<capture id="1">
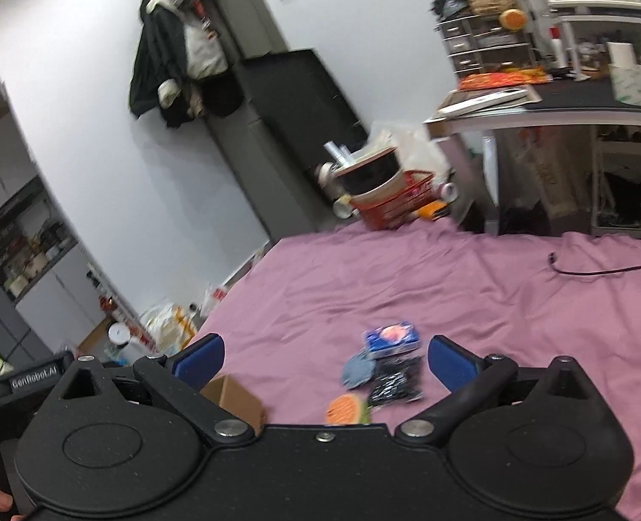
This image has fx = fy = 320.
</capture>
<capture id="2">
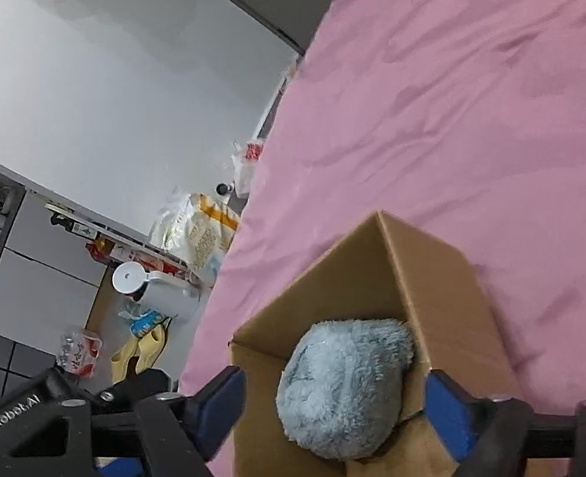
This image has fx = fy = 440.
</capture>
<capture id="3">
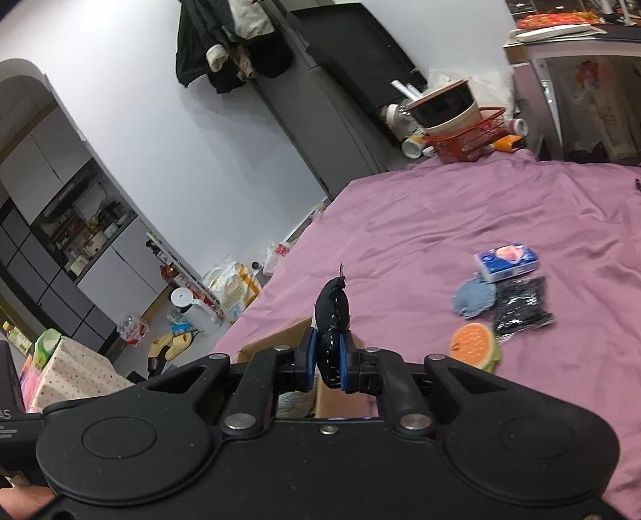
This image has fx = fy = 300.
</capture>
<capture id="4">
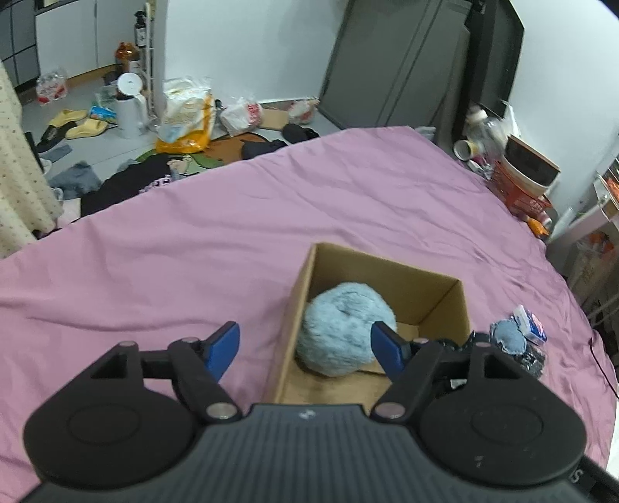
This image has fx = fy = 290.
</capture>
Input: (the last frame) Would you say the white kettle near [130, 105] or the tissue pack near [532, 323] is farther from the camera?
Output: the white kettle
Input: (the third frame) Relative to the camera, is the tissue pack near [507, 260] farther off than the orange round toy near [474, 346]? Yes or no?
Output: yes
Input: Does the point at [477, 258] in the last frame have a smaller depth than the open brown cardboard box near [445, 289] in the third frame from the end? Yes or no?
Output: no
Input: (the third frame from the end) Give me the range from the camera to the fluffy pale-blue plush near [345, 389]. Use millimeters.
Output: 238 mm
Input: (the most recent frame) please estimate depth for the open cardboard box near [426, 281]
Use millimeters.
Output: 262 mm
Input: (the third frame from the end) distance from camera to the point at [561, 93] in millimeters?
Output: 268 mm
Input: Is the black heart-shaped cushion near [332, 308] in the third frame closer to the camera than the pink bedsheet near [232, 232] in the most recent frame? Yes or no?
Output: yes
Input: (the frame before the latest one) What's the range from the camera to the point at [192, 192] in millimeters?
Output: 1337 mm
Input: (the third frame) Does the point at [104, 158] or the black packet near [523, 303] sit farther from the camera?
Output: the point at [104, 158]
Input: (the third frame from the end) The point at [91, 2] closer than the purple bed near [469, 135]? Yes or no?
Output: no
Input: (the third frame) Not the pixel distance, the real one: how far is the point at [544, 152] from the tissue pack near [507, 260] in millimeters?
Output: 465 mm
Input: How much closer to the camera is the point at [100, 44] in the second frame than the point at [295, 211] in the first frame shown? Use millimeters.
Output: 439 mm
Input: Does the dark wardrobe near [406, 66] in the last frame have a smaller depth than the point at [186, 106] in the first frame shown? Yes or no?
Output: yes
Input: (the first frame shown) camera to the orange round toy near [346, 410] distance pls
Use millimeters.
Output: 346 mm
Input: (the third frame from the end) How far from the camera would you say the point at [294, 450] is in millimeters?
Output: 276 mm
